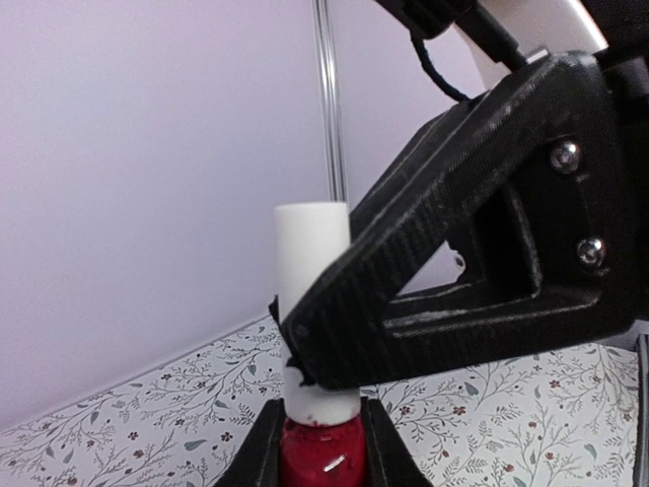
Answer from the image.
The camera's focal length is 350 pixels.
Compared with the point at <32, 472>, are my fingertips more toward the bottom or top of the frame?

The fingertips are nearer the top of the frame than the point at <32, 472>.

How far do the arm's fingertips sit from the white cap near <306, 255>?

The white cap near <306, 255> lies roughly 6.0 cm from the fingertips.

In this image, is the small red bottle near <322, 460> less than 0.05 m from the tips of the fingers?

yes

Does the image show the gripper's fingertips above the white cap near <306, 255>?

No.

